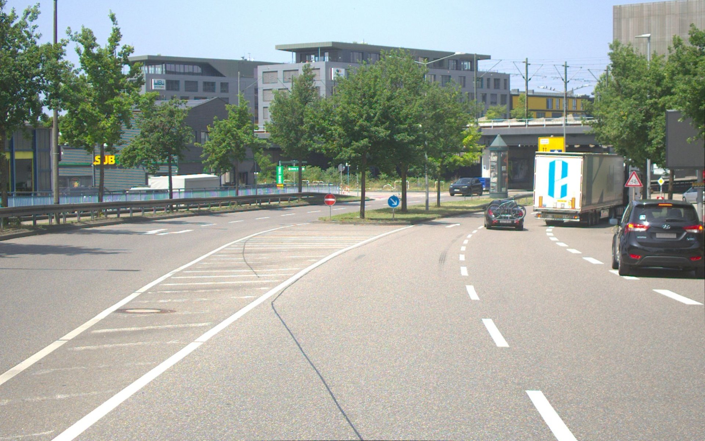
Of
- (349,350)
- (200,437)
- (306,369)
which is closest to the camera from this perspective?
(200,437)

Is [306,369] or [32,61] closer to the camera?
[306,369]

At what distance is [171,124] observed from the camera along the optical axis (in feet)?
213

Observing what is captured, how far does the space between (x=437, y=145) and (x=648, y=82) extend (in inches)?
740

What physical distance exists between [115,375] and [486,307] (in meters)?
8.02

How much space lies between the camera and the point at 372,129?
2414 inches

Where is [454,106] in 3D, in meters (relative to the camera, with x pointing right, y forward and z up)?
(6.30, 75.79, 6.59)

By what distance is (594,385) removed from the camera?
34.8 feet

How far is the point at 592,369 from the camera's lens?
1139cm

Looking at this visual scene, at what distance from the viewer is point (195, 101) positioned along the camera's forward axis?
65788 millimetres

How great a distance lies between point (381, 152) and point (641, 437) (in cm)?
5736

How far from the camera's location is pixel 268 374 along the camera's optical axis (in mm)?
10866

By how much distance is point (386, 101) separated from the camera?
62.3 m

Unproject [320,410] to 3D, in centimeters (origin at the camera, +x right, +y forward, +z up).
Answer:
(-21, 916, -141)

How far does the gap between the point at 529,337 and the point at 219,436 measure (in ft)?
21.6

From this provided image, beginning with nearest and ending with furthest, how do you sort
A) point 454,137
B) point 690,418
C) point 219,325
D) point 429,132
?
point 690,418
point 219,325
point 429,132
point 454,137

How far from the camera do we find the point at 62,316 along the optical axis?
15.5 metres

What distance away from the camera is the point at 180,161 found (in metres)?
65.2

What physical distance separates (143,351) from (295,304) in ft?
18.5

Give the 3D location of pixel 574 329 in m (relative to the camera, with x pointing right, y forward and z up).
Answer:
(2.66, 14.90, -1.34)

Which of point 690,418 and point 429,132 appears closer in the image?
point 690,418

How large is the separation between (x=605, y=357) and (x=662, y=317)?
15.1ft

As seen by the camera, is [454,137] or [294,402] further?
[454,137]
